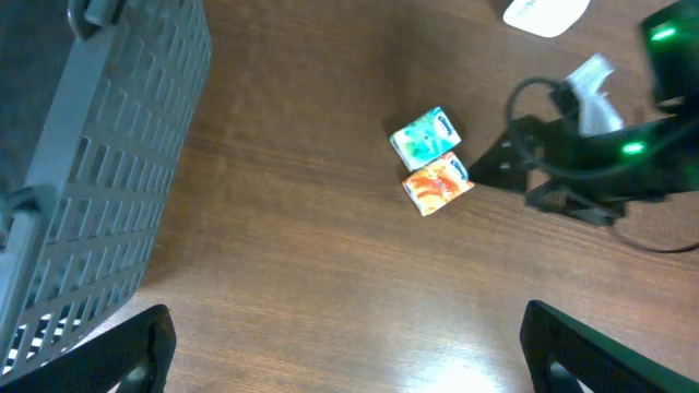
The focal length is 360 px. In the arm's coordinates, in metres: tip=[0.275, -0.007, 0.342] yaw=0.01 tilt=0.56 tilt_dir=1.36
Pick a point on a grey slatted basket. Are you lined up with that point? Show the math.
Grey slatted basket: pixel (103, 165)
Going straight down, the gripper lands at: (311, 247)
Offset right in the picture ≈ -0.147 m
Offset up in the picture ≈ 0.066 m
Picture right, in the arm's axes = (cos(yaw), sin(yaw)) = (cos(0.01), sin(0.01)) = (1.000, 0.010)
Picture up, in the arm's axes = (-sin(yaw), cos(yaw)) = (-0.010, 1.000)
Move = offset right × picture right + offset up × picture up = -0.147 × (1.000, 0.010) + 0.066 × (-0.010, 1.000) = (-0.148, 0.065) m
Goal = tip + move = (0.275, -0.007) + (-0.148, 0.065) = (0.127, 0.058) m
Length of the move = √((-0.148)² + 0.065²) = 0.162 m
Lined up (within 0.02 m)? 0.162 ≥ 0.02, so no
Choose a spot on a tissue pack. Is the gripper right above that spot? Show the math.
Tissue pack: pixel (428, 138)
Going straight down, the gripper lands at: (311, 247)
Offset right in the picture ≈ 0.145 m
Offset up in the picture ≈ 0.141 m
Picture right, in the arm's axes = (cos(yaw), sin(yaw)) = (cos(0.01), sin(0.01)) = (1.000, 0.010)
Picture up, in the arm's axes = (-sin(yaw), cos(yaw)) = (-0.010, 1.000)
Move = offset right × picture right + offset up × picture up = 0.145 × (1.000, 0.010) + 0.141 × (-0.010, 1.000) = (0.144, 0.142) m
Goal = tip + move = (0.275, -0.007) + (0.144, 0.142) = (0.419, 0.135) m
Length of the move = √(0.144² + 0.142²) = 0.202 m
Lined up (within 0.02 m)? 0.202 ≥ 0.02, so no
